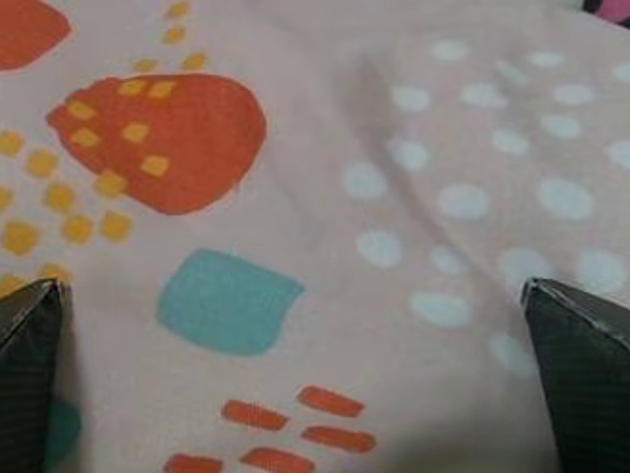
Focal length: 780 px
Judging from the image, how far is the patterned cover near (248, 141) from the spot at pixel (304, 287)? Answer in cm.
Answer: About 2.8 cm, straight-line.
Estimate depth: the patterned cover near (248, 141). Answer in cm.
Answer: Close to 12.6 cm.
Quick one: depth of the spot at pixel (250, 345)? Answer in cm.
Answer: Maybe 10.7 cm.
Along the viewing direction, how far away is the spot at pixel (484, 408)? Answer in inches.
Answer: I'd estimate 4.1 in.
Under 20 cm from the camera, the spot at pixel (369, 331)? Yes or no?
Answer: Yes
